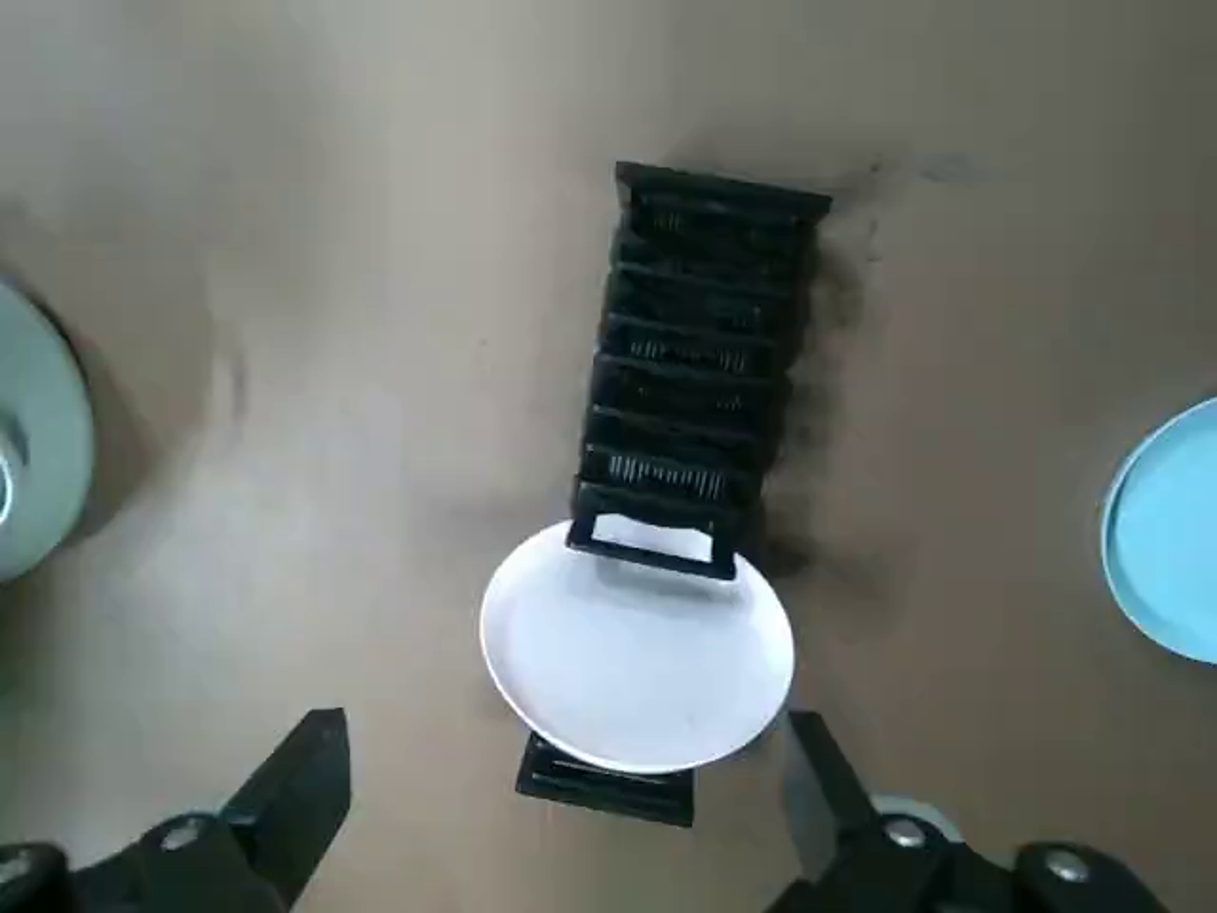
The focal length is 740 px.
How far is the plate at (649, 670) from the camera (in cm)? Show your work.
Actual size ≈ 17.8 cm
Edge pixels: (482, 625), (790, 686)
Apparent size = sqrt((790 - 482)^2 + (686 - 625)^2) = 314 px
Distance = focal length * actual size / apparent size = 740 * 17.8 / 314 = 41.9 cm
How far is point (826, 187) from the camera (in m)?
0.465
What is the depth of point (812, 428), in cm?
49.6
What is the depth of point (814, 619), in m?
0.522
